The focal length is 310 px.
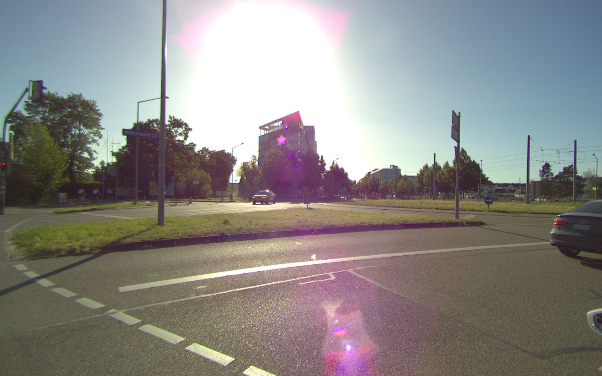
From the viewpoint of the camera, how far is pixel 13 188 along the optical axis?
81.0 feet

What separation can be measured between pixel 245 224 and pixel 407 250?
193 inches

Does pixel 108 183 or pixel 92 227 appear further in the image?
pixel 108 183

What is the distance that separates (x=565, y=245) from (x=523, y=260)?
2.89ft

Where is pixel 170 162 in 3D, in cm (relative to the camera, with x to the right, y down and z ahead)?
(-2717, -551, 6332)

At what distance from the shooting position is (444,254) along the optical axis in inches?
283

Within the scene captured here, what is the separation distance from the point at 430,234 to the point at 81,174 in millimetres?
77047

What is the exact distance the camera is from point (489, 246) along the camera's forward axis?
8328mm

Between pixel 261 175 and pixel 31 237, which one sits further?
pixel 261 175

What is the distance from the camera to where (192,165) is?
79358 mm

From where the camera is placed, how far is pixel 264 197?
120ft

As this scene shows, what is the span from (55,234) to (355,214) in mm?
10634

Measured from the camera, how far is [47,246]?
6.41 m

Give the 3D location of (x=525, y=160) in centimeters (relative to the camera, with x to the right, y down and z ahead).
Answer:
(2832, -359, 3933)

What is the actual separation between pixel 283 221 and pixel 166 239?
4.20 m

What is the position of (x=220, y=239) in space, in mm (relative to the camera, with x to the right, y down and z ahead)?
(-2214, 1276, 8285)

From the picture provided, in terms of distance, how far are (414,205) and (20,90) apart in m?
25.3

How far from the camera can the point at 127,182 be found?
55355mm

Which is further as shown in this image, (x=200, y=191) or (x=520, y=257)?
(x=200, y=191)

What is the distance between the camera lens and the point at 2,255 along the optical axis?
6185 millimetres

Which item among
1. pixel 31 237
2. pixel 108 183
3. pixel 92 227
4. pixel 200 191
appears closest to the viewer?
pixel 31 237

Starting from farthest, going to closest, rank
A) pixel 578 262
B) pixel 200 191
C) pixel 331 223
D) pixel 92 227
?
pixel 200 191 → pixel 331 223 → pixel 92 227 → pixel 578 262

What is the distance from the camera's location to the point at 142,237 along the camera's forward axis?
7.57 m
